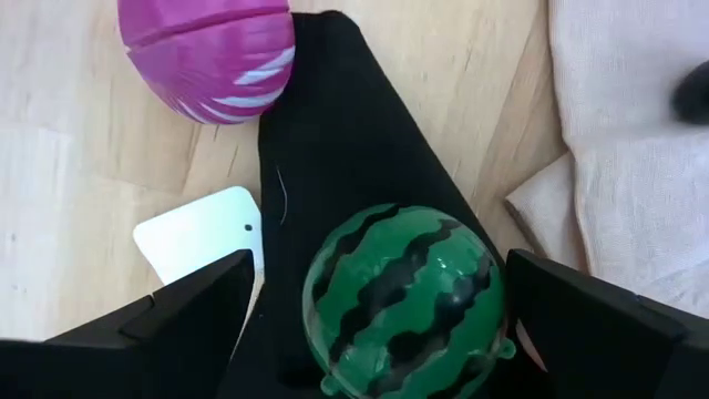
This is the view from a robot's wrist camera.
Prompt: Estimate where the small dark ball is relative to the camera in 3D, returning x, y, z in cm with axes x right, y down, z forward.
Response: 12.0, -3.7, 12.7

